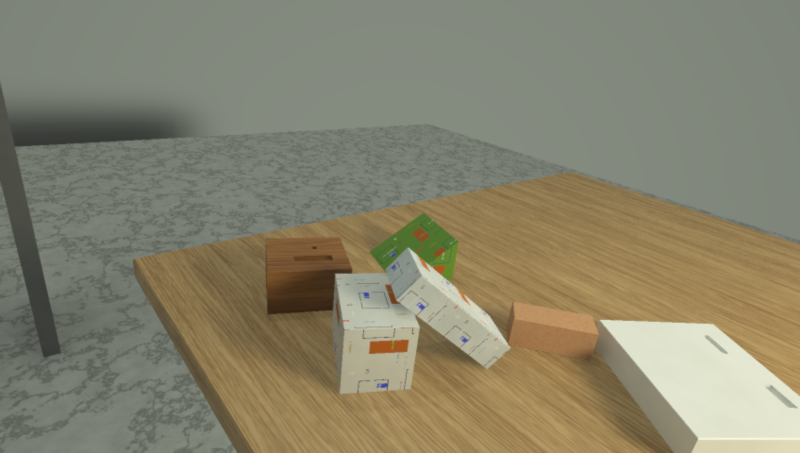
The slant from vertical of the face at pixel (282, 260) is 90 degrees.
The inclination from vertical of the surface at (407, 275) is 39 degrees.
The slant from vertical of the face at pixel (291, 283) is 0 degrees.
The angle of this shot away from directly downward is 67 degrees.
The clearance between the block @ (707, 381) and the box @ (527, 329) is 0.9 centimeters.
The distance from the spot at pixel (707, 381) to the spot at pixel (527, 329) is 16.9 centimeters.
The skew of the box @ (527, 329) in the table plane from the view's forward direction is 83 degrees.
